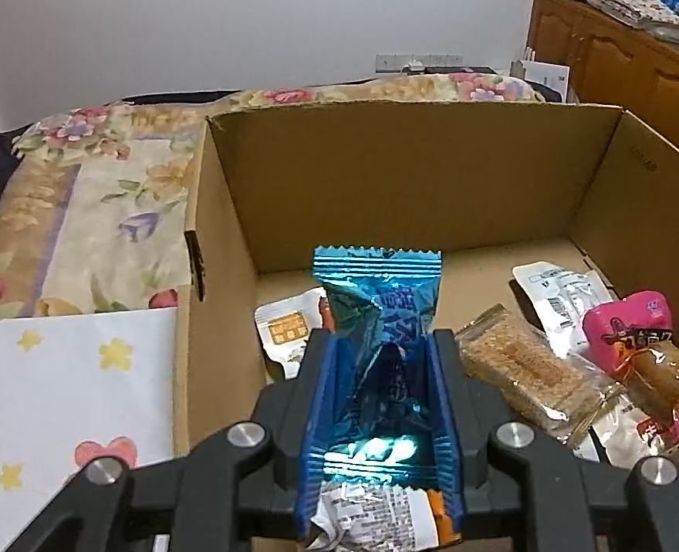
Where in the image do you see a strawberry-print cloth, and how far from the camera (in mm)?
(82,391), 260 mm

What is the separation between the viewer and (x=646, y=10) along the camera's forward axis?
4.311ft

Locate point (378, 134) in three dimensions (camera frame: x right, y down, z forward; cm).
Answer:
(2.3, -8.7, 28.2)

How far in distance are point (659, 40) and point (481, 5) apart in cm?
88.5

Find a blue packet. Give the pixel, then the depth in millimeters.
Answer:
[379, 321], 121 millimeters

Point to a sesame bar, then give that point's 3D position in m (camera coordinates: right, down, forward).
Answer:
(525, 375), at (0.102, 0.057, 0.245)

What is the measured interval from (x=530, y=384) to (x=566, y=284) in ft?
0.337

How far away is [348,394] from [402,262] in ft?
0.128

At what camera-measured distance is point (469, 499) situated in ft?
0.231

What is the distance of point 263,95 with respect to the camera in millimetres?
1205

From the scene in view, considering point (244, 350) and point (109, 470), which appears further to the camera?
point (244, 350)

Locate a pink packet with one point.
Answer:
(645, 352)

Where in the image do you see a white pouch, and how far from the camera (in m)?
(560, 302), 0.299 m

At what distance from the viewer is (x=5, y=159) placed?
843 mm

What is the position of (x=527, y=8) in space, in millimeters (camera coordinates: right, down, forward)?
(879, -1264, 1862)

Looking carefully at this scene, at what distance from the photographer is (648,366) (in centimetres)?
23.4

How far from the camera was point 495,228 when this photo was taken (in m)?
0.353

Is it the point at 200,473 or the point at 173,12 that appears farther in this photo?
the point at 173,12

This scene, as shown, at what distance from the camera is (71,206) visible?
0.786 m

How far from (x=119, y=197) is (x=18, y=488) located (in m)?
0.742

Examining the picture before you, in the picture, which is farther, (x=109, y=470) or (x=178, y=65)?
(x=178, y=65)

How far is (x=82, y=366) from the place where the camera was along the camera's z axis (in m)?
0.273
